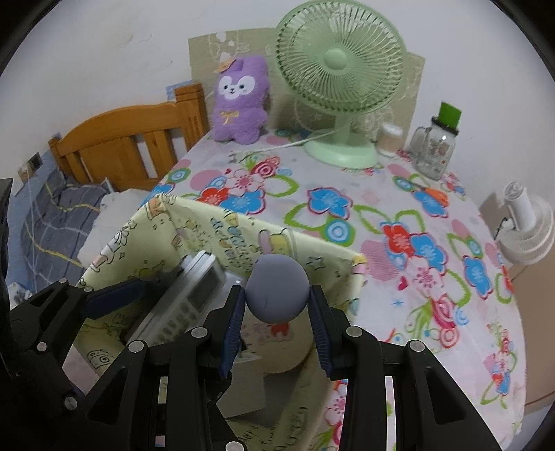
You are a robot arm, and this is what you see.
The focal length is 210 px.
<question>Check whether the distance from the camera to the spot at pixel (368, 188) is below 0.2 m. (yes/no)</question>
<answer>no</answer>
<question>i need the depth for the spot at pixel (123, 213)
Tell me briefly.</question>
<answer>It's roughly 0.40 m from the lens.</answer>
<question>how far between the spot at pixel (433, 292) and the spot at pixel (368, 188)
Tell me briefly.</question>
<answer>Best guess: 0.21 m.</answer>
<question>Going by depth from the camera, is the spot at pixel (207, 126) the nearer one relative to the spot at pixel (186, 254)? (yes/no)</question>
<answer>no</answer>
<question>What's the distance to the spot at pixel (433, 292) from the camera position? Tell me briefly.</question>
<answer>It's 0.21 m away.</answer>
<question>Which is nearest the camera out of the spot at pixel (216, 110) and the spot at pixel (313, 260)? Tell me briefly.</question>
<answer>The spot at pixel (313, 260), it seems.</answer>
